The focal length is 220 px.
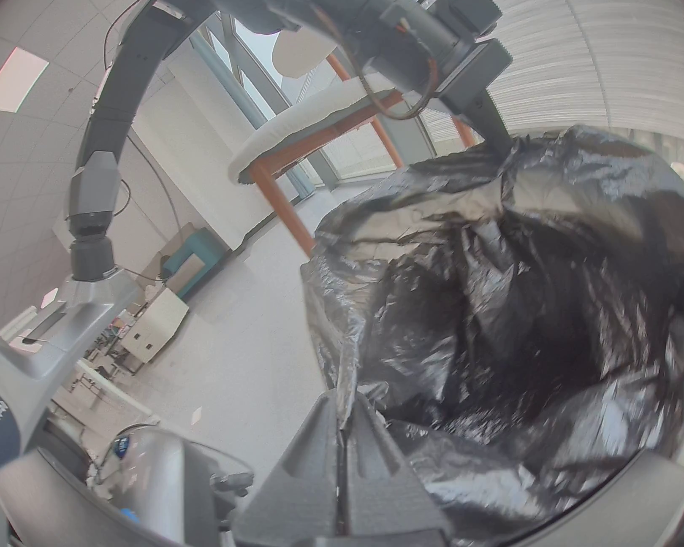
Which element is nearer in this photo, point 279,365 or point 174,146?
point 279,365

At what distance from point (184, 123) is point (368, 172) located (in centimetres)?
252.3

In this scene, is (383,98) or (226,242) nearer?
(383,98)

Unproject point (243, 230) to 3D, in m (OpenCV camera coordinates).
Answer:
(-1.440, -0.637, 3.023)

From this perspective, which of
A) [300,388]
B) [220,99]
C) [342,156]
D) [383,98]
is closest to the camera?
[383,98]

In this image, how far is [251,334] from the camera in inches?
32.16

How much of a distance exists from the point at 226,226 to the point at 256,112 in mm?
1544

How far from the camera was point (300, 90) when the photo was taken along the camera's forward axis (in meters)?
1.450

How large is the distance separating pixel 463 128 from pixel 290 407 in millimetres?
693

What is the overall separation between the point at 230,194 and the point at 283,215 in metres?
2.988

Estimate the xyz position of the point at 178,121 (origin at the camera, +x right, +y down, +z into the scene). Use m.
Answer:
(-2.054, -1.929, 2.029)

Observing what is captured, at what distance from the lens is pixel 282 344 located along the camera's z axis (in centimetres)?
64.5

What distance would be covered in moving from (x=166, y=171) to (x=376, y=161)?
2.580m

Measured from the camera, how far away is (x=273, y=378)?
1.796 ft

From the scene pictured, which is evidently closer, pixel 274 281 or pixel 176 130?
pixel 274 281

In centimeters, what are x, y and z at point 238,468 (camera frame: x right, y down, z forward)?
(-23.7, 43.9, 36.1)

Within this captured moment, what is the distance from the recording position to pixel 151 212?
7.876 feet

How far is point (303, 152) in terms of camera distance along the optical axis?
0.350 meters

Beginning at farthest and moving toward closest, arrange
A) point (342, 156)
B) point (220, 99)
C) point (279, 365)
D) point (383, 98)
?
point (220, 99) > point (342, 156) > point (279, 365) > point (383, 98)

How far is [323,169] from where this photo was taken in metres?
2.122

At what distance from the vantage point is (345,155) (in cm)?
169.8

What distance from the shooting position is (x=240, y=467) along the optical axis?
1.183ft

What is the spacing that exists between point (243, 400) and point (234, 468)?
0.645 feet
